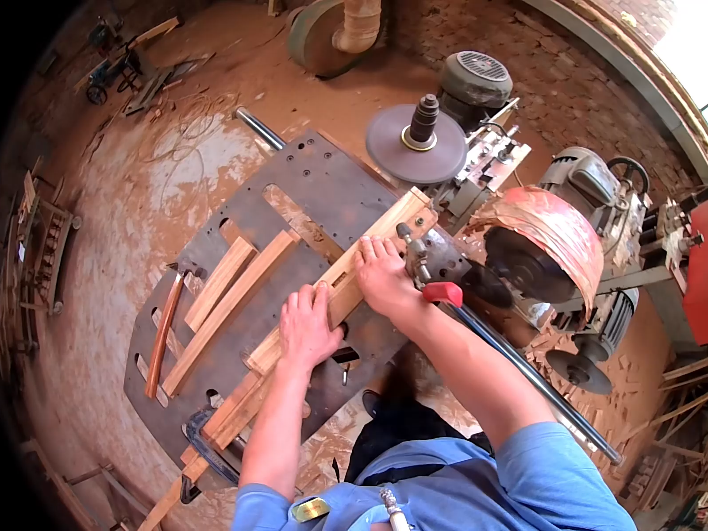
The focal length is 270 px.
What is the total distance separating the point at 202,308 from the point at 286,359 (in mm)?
239

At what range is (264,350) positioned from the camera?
1.582 ft

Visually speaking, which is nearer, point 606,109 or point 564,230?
point 564,230

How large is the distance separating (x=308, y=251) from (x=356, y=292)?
0.143 meters

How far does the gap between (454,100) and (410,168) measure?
0.330 m

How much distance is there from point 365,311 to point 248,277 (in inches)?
9.30

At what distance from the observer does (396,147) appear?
57.1 centimetres

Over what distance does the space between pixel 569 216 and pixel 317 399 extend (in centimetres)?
54.7

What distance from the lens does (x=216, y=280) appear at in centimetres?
51.5

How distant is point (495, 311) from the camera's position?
2.833 feet

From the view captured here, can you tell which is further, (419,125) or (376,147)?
(376,147)

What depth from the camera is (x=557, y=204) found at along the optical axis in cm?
30.3

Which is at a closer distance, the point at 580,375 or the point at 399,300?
the point at 399,300

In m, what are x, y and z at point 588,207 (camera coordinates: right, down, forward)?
(0.409, -0.109, 0.341)

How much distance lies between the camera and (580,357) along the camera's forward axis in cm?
51.5

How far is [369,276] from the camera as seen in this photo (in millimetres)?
426

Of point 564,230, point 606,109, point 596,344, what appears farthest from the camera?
point 606,109

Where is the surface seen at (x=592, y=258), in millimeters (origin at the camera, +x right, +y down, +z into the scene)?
(339, -12, 279)

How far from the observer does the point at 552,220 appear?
0.297 m

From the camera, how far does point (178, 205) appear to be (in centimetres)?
147.1

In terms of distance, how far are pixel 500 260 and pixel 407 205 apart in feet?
0.699

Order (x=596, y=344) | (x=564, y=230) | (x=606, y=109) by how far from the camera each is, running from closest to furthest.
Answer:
1. (x=564, y=230)
2. (x=596, y=344)
3. (x=606, y=109)

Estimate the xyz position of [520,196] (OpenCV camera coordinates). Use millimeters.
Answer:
(249, -109, 349)
